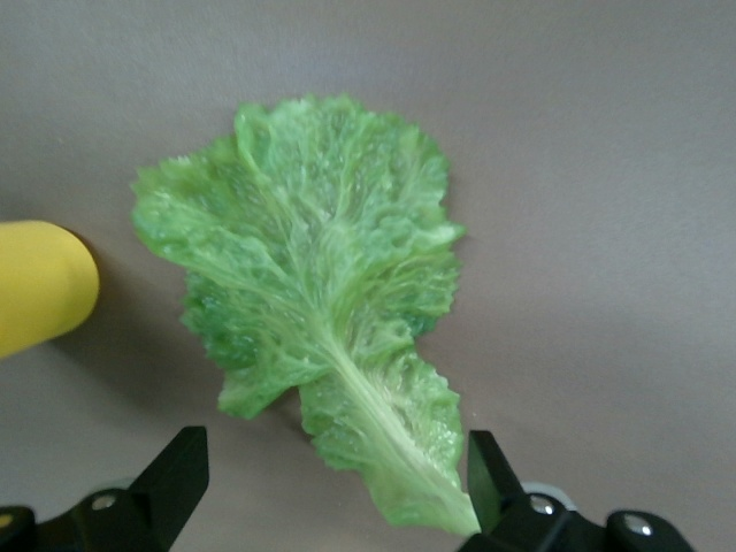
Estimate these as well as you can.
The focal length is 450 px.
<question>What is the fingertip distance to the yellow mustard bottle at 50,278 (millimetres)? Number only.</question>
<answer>120</answer>
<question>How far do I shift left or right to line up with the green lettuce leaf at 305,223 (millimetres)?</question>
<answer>left 12</answer>
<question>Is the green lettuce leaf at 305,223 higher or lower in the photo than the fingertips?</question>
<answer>higher</answer>
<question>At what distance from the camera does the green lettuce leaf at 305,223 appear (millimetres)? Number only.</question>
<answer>157</answer>
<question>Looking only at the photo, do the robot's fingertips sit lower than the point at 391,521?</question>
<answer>no</answer>
